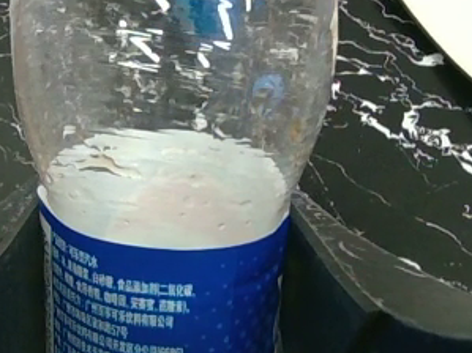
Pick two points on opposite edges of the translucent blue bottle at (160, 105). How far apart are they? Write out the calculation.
Real size ≈ 5.5 cm
Opposite edges: (19, 105), (325, 105)
Size in the image = 325 − 19 = 306 px
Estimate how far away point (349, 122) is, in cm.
58.8
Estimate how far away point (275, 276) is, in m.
0.116
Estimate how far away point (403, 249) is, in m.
0.506
